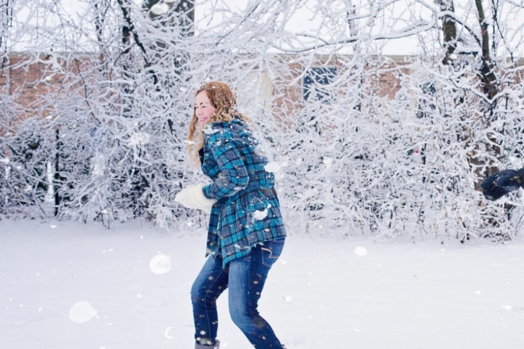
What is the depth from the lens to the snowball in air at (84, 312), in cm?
541.4
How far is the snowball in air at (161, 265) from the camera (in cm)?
786.3
